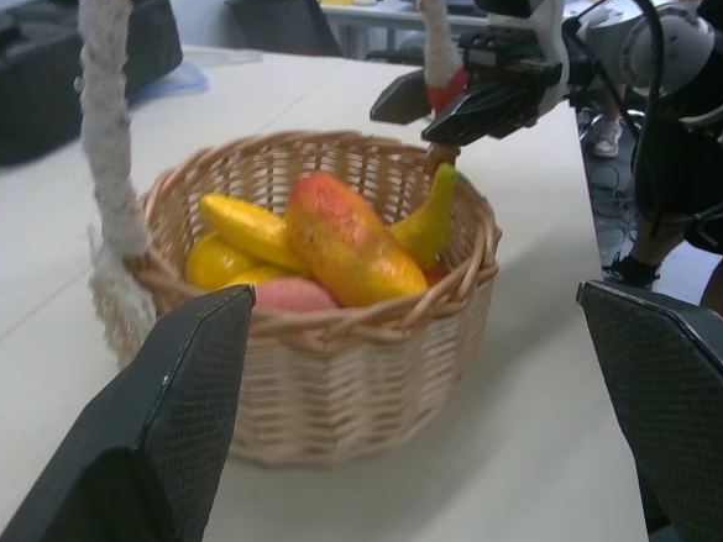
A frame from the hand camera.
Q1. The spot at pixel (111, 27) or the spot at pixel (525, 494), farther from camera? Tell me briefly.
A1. The spot at pixel (525, 494) sits farther back.

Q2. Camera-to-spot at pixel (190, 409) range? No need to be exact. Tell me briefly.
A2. That's 3 inches.

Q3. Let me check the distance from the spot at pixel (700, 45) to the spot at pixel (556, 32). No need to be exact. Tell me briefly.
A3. About 4 inches.

